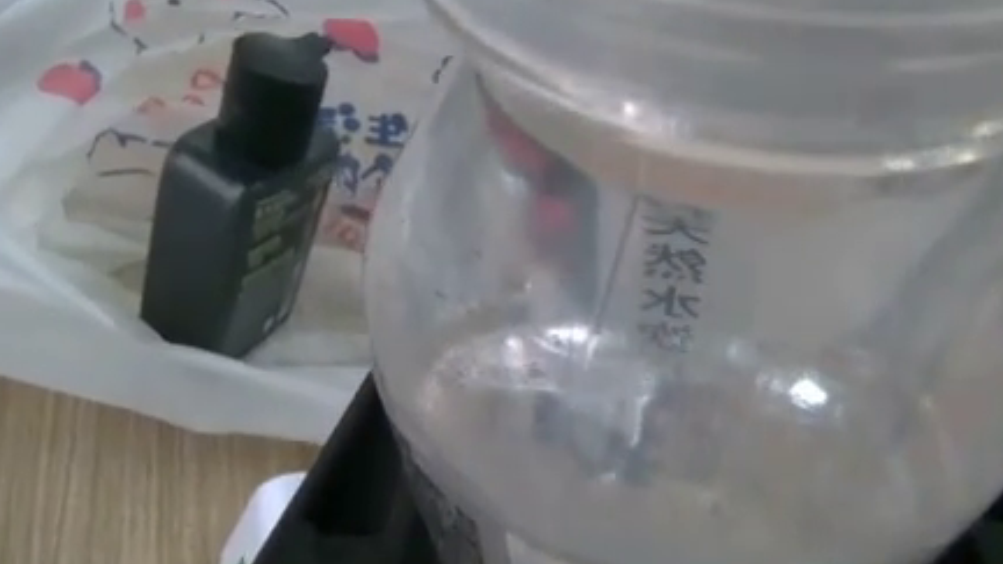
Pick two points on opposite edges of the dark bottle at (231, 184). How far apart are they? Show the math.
True size ≈ 6.2 cm
Opposite edges: (163, 166), (321, 210)
Apparent size = √((321 - 163)² + (210 - 166)²) = 164 px
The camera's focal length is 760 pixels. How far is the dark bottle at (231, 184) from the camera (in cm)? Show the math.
Distance from the camera = focal length × true size / apparent size = 760 × 6.2 / 164 = 28.7 cm
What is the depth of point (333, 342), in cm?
37.3
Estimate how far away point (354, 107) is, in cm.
39.7
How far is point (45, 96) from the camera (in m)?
0.30
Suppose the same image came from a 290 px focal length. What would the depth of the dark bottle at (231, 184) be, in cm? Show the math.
Distance from the camera = focal length × true size / apparent size = 290 × 6.2 / 164 = 11.0 cm
